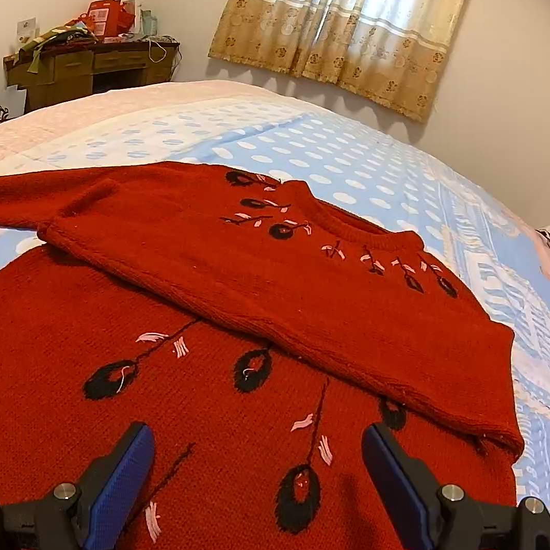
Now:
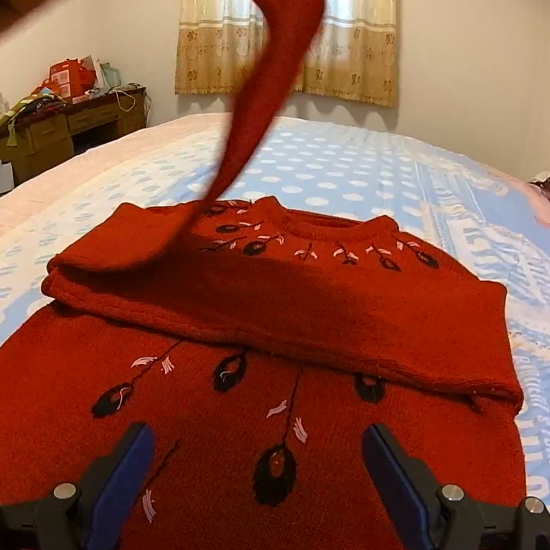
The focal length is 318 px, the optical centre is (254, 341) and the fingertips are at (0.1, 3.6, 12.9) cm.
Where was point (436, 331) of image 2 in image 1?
[454, 365]
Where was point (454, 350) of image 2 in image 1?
[469, 388]
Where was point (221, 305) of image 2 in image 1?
[244, 288]
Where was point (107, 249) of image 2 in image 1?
[118, 197]
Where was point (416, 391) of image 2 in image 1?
[432, 425]
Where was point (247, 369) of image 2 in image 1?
[272, 369]
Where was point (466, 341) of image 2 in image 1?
[479, 380]
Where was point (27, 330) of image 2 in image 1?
[13, 271]
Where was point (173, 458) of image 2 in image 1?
[184, 465]
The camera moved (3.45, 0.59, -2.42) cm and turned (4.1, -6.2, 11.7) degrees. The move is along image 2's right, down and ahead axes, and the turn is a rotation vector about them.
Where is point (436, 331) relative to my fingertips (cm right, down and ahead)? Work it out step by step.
Same point in image 1: (454, 365)
Lens distortion: too large to triangulate
Depth: about 20.4 cm
Right of the camera: about 13.2 cm
Down from the camera: about -0.7 cm
From the fingertips = (right, down, depth) - fingertips = (13.2, -0.7, 20.4) - (0.1, 3.6, 12.9) = (13.1, -4.3, 7.5) cm
Between the fingers? no
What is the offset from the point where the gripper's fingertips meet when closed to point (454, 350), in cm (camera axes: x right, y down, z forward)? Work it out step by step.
Same point in image 1: (469, 388)
Lens distortion: too large to triangulate
Depth: about 18.9 cm
Right of the camera: about 13.8 cm
Down from the camera: about 0.6 cm
From the fingertips = (right, down, depth) - fingertips = (13.8, 0.6, 18.9) - (0.1, 3.6, 12.9) = (13.7, -3.0, 6.0) cm
Between the fingers? no
